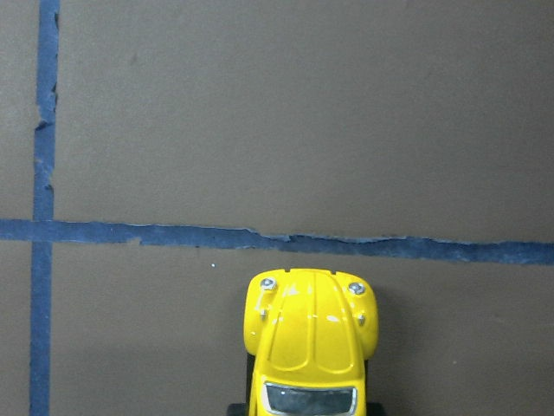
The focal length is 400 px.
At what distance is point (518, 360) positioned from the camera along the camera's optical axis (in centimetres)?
17.0

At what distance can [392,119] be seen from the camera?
6.86 inches

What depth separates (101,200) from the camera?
18.5 centimetres

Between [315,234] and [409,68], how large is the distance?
8.3 cm

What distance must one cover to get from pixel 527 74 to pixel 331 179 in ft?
0.31

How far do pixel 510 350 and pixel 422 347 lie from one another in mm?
36

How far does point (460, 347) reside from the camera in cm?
17.2

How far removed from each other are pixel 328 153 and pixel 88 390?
6.07 inches

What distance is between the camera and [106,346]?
185 mm

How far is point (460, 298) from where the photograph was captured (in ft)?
0.56

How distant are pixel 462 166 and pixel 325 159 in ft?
0.19

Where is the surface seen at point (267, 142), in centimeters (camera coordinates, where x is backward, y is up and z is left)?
(-17.9, 3.0, 0.4)

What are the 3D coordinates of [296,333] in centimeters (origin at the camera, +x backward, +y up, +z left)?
(-12.7, -3.9, -0.6)

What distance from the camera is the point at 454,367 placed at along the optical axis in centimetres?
17.2

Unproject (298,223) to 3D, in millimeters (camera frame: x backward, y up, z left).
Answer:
(-178, -6, -9)

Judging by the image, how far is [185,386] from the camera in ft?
0.60

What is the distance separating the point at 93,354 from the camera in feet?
0.61

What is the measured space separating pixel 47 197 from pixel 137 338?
0.08 m
